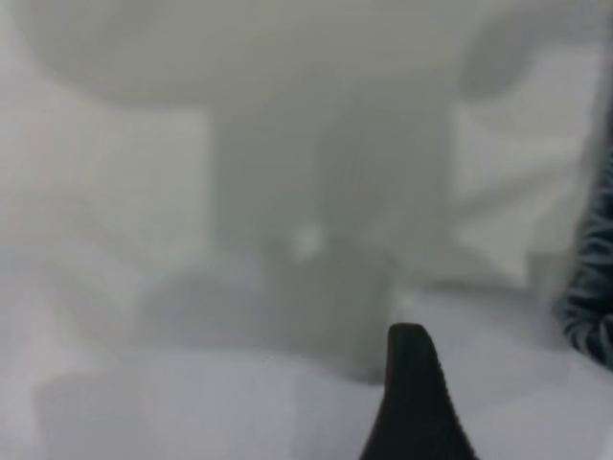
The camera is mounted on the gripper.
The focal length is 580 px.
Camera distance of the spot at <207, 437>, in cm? 15 centimeters
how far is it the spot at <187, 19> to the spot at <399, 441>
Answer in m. 0.10 meters
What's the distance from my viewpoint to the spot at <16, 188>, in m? 0.13 meters
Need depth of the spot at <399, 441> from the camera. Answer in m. 0.08 meters
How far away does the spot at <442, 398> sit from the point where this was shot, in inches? 4 inches
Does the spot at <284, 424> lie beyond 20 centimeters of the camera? No
